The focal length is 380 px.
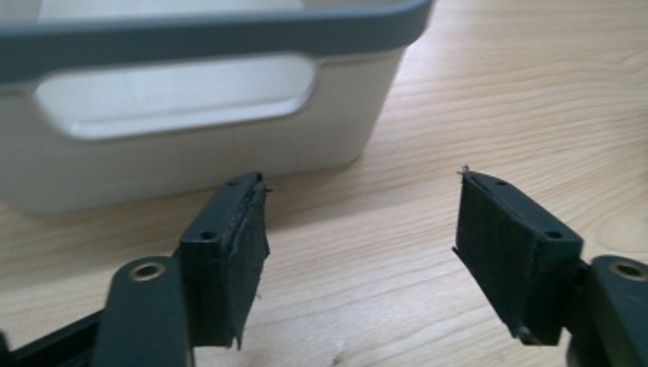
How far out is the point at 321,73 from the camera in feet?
0.45

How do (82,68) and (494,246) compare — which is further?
(82,68)

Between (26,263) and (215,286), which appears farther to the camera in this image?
(26,263)

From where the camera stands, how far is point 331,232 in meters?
0.17

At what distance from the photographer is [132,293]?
0.203ft

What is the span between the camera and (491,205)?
8.6 cm

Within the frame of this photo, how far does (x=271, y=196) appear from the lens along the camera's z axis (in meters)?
0.18

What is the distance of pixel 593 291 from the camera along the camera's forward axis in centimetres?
6.4

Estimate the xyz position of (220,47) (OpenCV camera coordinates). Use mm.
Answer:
(-32, -42, 115)

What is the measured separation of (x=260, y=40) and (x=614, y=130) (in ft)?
0.79

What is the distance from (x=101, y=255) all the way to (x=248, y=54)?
3.97 inches

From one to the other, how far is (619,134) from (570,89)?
0.04 m

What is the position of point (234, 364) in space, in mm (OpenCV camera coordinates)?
(-31, 64, 133)

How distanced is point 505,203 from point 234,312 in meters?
0.06

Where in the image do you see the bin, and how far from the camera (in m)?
(172, 37), 0.108 m

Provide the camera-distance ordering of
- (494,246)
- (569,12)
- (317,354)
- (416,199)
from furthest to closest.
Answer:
(569,12), (416,199), (317,354), (494,246)

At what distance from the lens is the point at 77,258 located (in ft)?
0.49

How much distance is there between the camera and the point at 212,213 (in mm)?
80
